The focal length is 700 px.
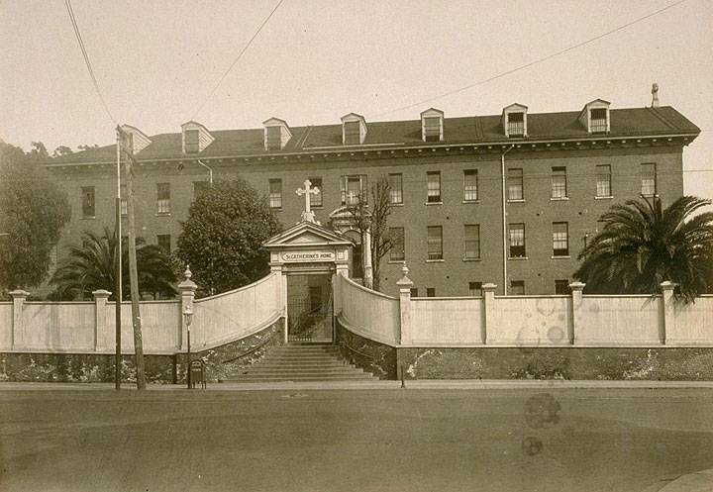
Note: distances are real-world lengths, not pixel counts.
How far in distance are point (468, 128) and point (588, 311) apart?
19.9m

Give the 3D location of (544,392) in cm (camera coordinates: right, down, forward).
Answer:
(492, 384, 1830)

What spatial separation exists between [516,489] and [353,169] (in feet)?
99.5

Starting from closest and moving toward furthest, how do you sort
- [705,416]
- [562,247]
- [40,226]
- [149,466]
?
[149,466] → [705,416] → [40,226] → [562,247]

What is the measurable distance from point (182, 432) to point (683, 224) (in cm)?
1768

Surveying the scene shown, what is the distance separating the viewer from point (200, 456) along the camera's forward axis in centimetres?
1035

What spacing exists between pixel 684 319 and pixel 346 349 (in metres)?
10.5

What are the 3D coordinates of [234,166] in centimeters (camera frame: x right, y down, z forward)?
(-678, -439, 3869)

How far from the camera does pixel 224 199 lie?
102 feet

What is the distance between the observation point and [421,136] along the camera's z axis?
3850cm

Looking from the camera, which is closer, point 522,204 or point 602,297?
point 602,297

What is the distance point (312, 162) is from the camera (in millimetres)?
38344

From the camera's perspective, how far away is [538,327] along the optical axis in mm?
21484

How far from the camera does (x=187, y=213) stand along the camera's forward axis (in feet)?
127

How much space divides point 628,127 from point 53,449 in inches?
1309

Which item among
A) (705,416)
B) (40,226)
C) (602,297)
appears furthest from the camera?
(40,226)

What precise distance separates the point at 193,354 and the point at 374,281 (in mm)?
11474

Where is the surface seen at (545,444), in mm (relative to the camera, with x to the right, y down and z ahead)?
(2990, 3155, 11070)

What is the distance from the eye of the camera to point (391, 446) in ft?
35.9

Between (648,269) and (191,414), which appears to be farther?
(648,269)

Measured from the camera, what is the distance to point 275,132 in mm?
39250

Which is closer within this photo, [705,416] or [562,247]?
[705,416]

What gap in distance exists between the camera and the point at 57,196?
3228cm
